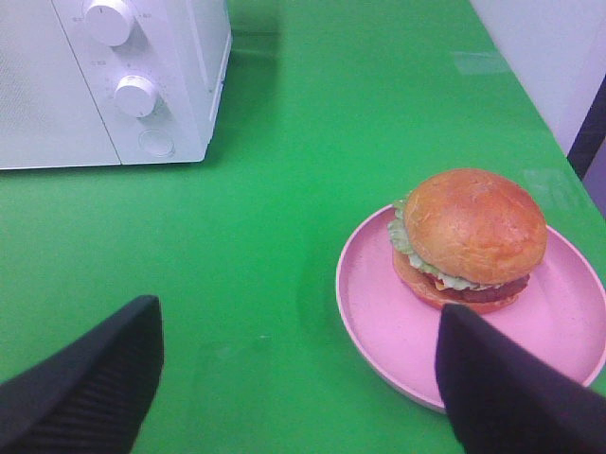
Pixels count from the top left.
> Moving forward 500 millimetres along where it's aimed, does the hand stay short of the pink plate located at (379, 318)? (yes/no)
No.
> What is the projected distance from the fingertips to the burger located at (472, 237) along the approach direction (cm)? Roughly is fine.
19 centimetres.
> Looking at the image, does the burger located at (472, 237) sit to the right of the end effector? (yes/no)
Yes.
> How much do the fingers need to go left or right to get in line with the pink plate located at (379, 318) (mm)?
66 millimetres to the right.
